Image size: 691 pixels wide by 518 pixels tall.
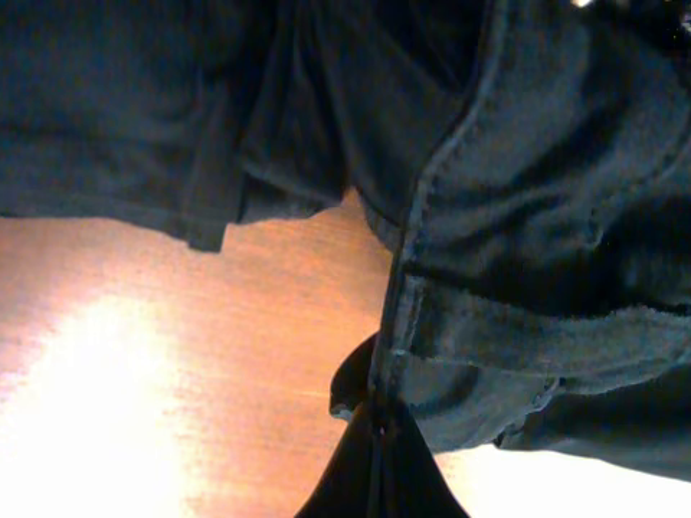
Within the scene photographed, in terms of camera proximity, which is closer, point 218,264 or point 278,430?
point 218,264

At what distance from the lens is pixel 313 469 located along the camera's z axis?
26.3 centimetres

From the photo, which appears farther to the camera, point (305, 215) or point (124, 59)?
point (305, 215)

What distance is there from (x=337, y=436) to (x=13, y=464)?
17.5cm

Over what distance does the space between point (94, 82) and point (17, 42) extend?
26 mm

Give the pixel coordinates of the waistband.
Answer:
(544, 338)

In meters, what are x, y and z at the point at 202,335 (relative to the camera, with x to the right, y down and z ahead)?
(-0.068, 0.037, 0.232)

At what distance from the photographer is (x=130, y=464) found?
26.5cm

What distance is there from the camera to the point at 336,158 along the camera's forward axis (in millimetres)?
175

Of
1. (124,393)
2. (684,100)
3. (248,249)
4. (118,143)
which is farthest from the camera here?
(124,393)

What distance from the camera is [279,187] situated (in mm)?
178

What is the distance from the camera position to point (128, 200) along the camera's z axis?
188 mm

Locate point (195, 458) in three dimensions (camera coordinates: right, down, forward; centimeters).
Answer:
(-8.1, 10.9, 26.2)

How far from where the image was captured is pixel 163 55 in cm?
16.4

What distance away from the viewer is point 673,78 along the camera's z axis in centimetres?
14.8

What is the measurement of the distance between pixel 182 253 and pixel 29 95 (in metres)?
0.080

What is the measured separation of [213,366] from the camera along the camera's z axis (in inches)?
9.39

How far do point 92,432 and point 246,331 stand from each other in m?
0.106
